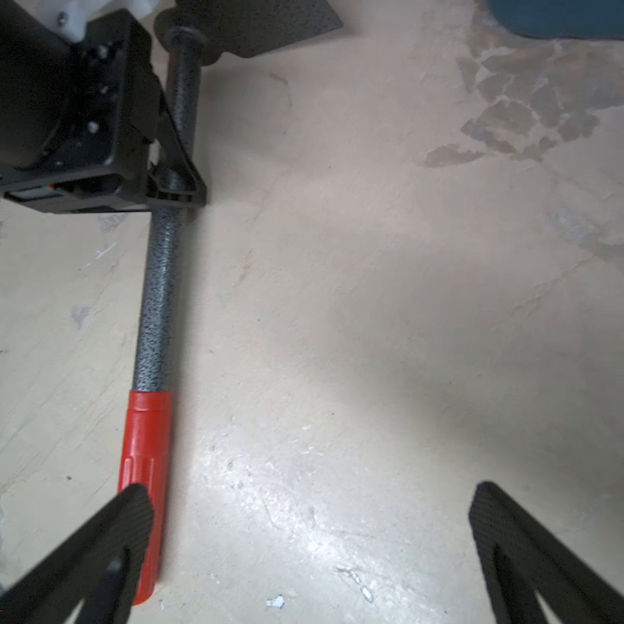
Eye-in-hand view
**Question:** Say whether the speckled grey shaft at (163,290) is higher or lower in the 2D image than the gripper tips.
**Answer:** Higher

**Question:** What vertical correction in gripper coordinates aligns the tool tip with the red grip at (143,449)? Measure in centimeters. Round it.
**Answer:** 8 cm down

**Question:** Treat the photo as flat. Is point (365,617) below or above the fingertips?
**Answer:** Below

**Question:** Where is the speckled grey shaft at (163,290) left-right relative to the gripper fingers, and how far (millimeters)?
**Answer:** 96 mm left

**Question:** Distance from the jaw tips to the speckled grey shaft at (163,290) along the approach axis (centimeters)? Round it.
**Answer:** Roughly 14 cm

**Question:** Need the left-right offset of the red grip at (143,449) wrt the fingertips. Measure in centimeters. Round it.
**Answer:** 10 cm left

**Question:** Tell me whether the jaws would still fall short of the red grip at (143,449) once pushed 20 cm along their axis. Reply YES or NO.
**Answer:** NO

